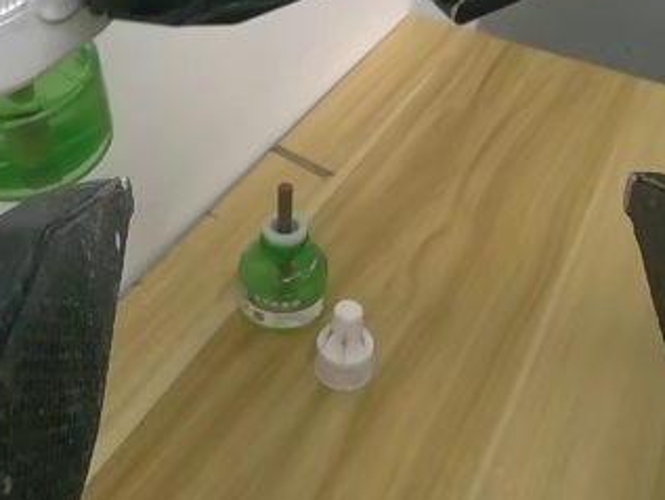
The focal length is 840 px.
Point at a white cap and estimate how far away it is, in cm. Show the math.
Location: (345, 347)
Opposite edges: (344, 301), (344, 389)
Size in the image = 389 - 301 = 88 px
Real size ~ 4.1 cm
Distance = focal length * real size / size in the image = 840 * 4.1 / 88 = 39.1 cm
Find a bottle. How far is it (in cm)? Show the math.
Location: (284, 267)
Opposite edges: (242, 256), (326, 256)
Size in the image = 326 - 242 = 84 px
Real size ~ 4.0 cm
Distance = focal length * real size / size in the image = 840 * 4.0 / 84 = 40.0 cm
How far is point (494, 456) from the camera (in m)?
0.350
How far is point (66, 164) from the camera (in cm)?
19.9
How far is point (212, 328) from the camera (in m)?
0.406
